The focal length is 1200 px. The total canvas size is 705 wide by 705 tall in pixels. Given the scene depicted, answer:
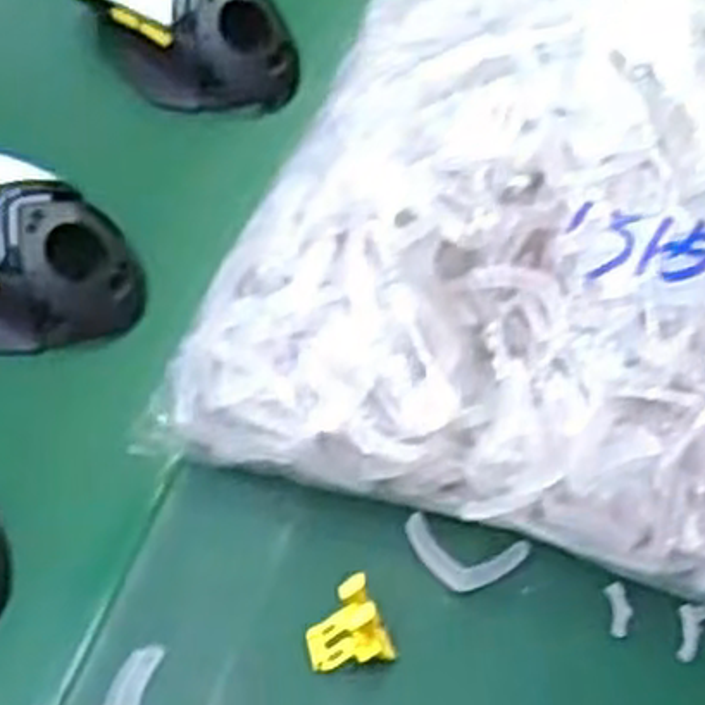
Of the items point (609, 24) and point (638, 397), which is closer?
point (638, 397)

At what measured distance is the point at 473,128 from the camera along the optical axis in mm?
479

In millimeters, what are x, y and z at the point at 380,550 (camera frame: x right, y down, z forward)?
(10, 75, 455)

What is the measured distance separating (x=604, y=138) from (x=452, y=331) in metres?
0.096

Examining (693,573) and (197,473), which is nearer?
(693,573)

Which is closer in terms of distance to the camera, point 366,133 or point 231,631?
point 231,631

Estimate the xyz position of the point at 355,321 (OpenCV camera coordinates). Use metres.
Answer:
(0.002, -0.011, 0.445)

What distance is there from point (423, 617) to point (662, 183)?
185 millimetres

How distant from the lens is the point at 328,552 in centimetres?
45.7

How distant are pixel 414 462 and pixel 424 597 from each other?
5.1cm

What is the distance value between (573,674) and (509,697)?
1.01 inches

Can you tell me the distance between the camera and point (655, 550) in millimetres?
419

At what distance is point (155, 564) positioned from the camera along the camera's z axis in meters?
0.457

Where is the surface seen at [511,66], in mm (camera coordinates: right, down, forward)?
(63, -112, 488)

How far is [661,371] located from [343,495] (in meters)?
0.132

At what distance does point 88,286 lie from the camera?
20.49 inches

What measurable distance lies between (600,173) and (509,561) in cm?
15.3

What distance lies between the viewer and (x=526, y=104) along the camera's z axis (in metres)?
0.477

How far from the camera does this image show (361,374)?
1.446ft

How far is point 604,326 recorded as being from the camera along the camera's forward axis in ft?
1.401

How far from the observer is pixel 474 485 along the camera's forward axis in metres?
0.433
